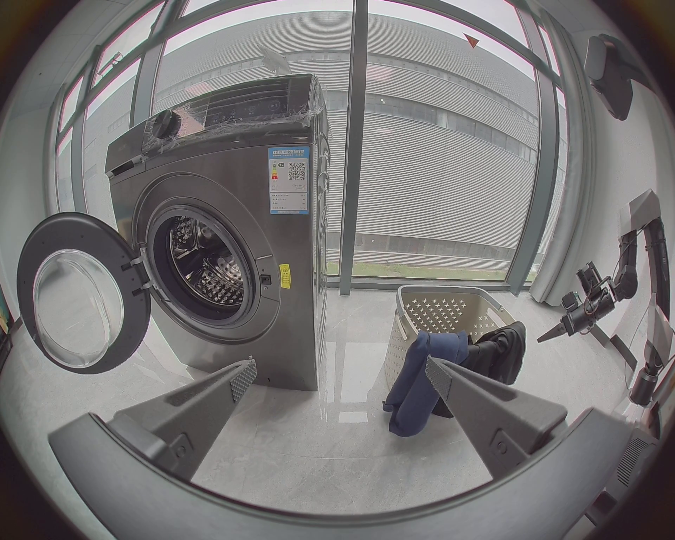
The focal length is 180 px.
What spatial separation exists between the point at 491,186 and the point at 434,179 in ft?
1.517

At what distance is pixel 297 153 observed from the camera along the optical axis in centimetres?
25.1

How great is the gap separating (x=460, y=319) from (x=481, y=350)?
29.6cm

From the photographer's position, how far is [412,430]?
37.2 cm

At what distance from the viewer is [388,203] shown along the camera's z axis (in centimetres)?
102.7

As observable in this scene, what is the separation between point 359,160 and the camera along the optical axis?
31.47 inches

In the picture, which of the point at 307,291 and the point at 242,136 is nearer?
the point at 242,136

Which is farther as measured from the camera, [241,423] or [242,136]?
[241,423]

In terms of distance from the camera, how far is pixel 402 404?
0.401m

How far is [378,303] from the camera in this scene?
3.524ft

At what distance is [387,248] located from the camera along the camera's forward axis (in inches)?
45.94

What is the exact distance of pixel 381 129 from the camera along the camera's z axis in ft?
2.720

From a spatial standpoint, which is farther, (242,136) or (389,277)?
(389,277)

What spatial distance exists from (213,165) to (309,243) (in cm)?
22.5

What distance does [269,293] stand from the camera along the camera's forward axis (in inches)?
14.93

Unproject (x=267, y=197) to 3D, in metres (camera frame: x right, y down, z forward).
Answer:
(-0.116, -0.121, 0.284)

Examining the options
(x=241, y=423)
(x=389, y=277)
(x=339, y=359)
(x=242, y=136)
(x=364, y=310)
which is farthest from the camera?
(x=389, y=277)

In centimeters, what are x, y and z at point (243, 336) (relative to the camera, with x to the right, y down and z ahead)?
(-25.3, 18.3, 44.9)

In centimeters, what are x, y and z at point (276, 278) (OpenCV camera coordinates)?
(-12.3, 1.8, 36.2)

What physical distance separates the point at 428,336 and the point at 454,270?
1135mm

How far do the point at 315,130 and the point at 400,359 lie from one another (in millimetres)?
591

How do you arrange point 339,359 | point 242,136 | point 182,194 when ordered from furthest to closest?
point 339,359 → point 182,194 → point 242,136

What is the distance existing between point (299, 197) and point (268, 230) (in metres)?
0.083
